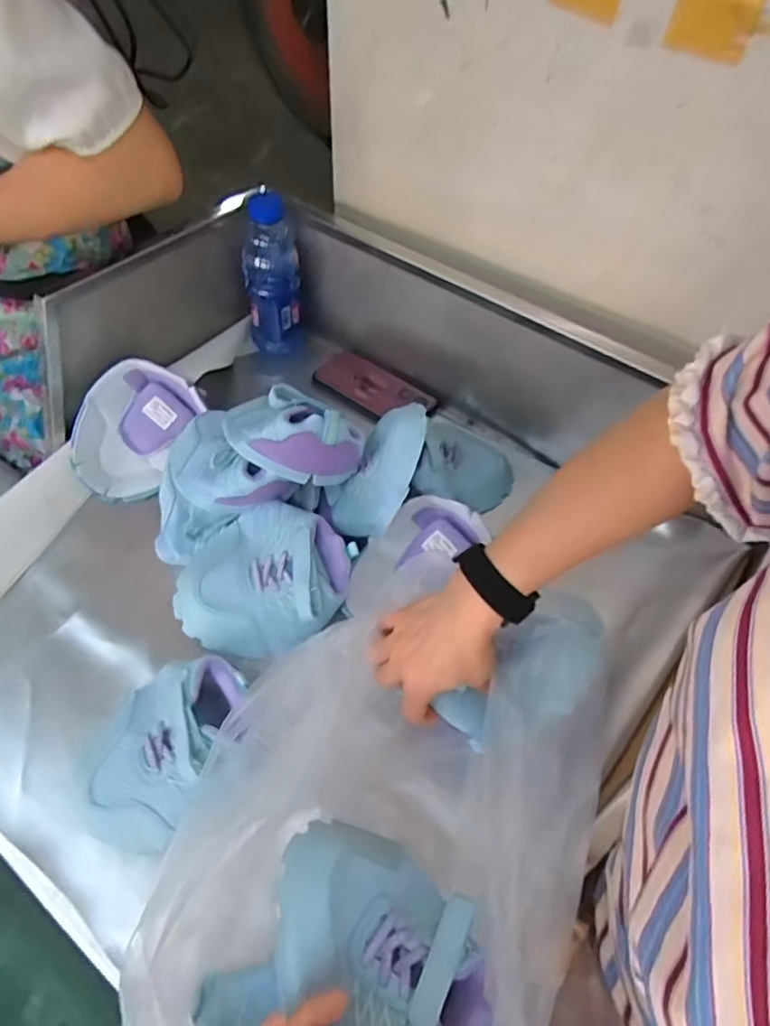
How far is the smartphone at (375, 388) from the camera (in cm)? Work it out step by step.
Opposite edges: (330, 357), (428, 412)
Actual span across the line of sight ≈ 15.2 cm
Span in the image = √((428 − 330)² + (412 − 357)²) = 112 px
Focal length ≈ 590 px
Depth = focal length × actual span ÷ span in the image = 590 × 15.2 ÷ 112 = 80.1 cm
